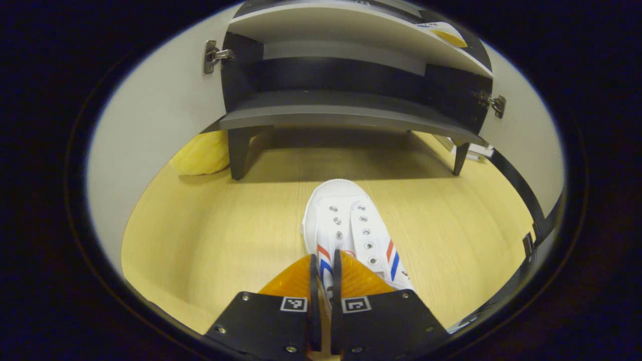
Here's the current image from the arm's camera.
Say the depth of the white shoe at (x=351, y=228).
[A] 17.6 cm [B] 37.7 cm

[A] 17.6 cm

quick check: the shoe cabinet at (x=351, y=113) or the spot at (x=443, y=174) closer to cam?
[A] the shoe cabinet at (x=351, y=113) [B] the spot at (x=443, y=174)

[A] the shoe cabinet at (x=351, y=113)

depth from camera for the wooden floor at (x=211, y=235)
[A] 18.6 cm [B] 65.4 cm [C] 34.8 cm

[A] 18.6 cm

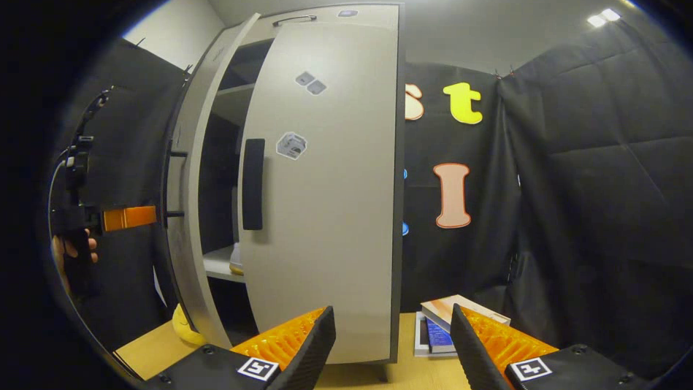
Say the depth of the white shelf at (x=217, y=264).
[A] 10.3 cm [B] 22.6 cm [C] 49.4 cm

[C] 49.4 cm

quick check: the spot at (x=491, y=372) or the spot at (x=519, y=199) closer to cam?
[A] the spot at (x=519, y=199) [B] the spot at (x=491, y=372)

[B] the spot at (x=491, y=372)

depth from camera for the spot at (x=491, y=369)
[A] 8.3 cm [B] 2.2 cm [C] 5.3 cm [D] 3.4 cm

[C] 5.3 cm

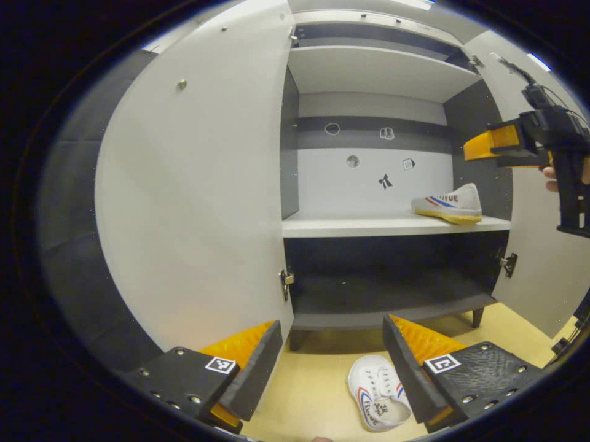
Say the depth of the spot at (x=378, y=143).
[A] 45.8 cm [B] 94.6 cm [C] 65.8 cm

[A] 45.8 cm

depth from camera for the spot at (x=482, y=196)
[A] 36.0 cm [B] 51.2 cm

[A] 36.0 cm

